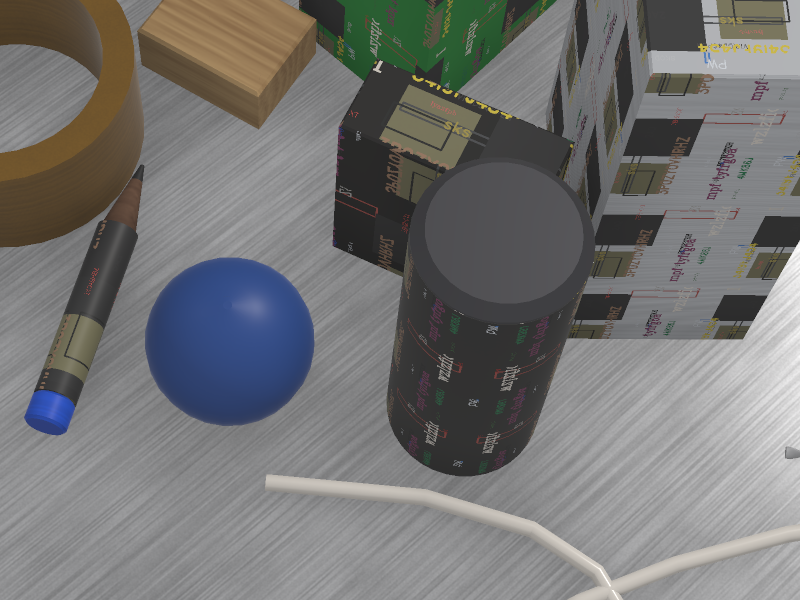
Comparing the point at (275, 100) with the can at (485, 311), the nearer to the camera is the can at (485, 311).
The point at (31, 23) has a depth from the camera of 66 centimetres.
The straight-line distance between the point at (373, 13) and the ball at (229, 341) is 14 centimetres.
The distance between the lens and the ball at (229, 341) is 56 centimetres.
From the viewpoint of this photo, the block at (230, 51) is 64 centimetres away.
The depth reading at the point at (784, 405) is 62 centimetres.
